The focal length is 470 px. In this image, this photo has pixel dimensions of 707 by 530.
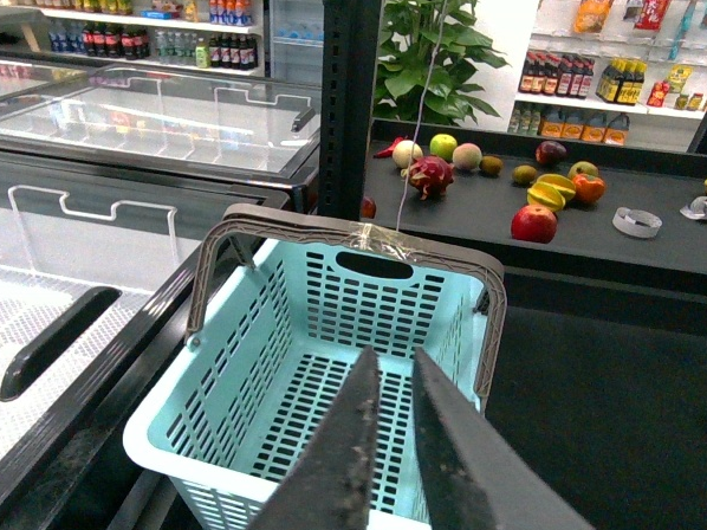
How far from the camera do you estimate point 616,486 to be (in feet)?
1.94

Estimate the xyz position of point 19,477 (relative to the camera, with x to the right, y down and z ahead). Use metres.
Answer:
(-0.262, 0.166, 0.359)

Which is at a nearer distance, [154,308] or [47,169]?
[154,308]

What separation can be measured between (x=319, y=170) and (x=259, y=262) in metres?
0.30

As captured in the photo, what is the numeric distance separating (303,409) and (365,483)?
1.954 ft

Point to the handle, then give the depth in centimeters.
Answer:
(345, 232), 41.9 centimeters

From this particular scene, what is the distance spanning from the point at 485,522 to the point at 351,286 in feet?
2.06

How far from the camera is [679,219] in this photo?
1.25 metres

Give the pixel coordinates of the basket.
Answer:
(368, 301)

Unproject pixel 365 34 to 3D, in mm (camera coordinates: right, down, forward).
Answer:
(19, -354, 727)

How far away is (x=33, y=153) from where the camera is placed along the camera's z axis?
34.76 inches

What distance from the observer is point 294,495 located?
6.3cm

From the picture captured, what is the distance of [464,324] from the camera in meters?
0.55

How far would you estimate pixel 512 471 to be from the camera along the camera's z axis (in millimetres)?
66

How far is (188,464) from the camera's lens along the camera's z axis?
0.35m

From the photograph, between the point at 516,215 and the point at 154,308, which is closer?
the point at 154,308

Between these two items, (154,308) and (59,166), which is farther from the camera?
(59,166)

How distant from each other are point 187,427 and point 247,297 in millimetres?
166

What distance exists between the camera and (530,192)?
1.24 meters
